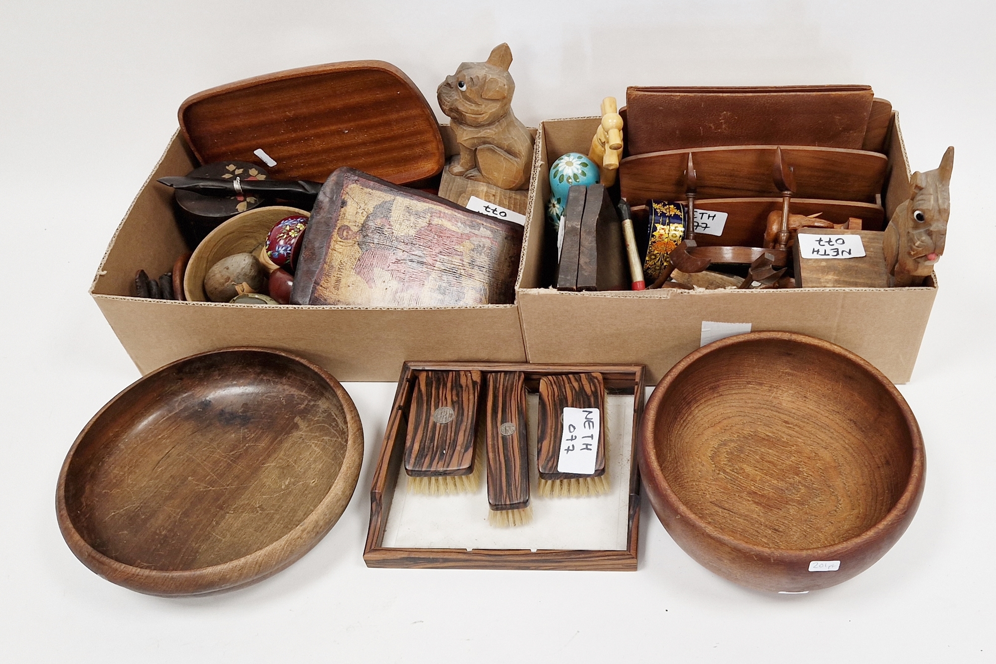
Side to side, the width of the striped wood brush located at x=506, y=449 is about 43 mm.
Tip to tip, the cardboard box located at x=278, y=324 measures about 421 mm.
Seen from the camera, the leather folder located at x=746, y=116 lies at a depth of 1114 mm.
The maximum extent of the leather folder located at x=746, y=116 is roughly 234 mm.
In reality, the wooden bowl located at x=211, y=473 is 292 mm wide.
